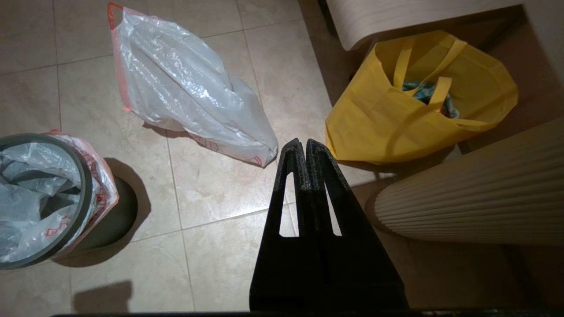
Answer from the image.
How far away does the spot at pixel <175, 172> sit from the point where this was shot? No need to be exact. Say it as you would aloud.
Eighty-three centimetres.
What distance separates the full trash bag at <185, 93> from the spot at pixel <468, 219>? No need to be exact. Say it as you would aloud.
Sixty-one centimetres.
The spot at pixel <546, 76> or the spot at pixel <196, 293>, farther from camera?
The spot at pixel <196, 293>.
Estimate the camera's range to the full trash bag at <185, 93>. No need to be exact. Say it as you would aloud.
Sixty-seven centimetres.
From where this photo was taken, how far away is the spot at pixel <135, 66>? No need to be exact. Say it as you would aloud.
Sixty-five centimetres.
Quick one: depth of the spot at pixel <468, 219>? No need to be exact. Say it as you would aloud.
Forty-three centimetres.
